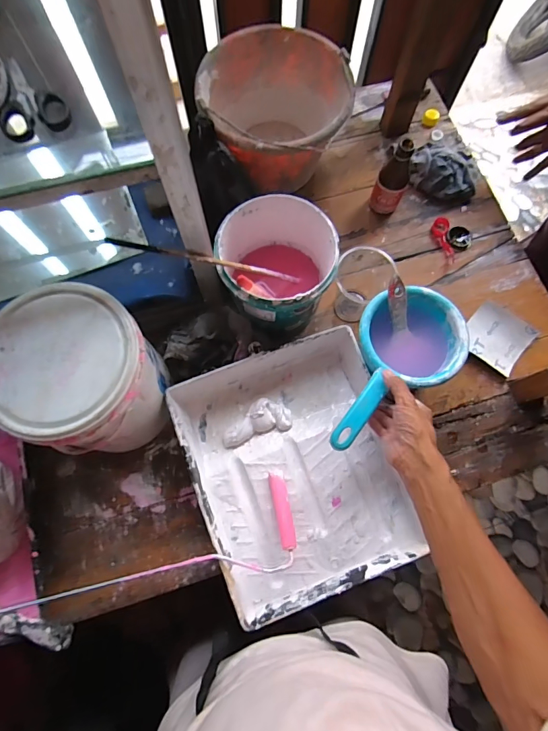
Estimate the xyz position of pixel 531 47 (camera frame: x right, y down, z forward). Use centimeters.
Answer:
(127.1, -157.0, 194.9)

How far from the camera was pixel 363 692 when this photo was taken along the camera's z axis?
12.15 inches

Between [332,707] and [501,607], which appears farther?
[501,607]

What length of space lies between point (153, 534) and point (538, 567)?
1.255 metres

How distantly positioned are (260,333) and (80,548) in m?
0.412

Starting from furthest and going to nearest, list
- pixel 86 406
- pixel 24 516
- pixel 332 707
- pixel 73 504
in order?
pixel 73 504, pixel 24 516, pixel 86 406, pixel 332 707

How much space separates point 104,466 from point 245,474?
0.220m

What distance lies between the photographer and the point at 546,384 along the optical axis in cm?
55.4

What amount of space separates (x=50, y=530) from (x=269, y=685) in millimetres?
416

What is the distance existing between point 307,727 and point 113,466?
43.9 centimetres

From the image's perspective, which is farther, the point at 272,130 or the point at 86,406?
the point at 272,130

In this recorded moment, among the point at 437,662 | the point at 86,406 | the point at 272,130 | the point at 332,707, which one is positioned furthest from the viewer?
the point at 272,130

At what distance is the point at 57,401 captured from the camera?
435mm

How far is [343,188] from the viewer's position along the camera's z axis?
30.25 inches

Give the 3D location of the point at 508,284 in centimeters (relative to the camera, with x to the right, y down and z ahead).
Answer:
(41.6, -14.4, 70.0)

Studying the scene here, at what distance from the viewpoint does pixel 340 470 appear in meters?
0.597

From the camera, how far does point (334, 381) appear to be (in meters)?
0.646

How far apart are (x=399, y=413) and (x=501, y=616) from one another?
0.209 m

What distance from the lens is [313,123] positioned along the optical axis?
734 mm

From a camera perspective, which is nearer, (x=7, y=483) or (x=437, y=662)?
(x=437, y=662)

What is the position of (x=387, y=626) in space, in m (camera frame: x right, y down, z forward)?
(0.346, 0.796, 1.205)

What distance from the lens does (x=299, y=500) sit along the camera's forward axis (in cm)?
58.5

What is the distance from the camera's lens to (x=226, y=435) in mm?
608
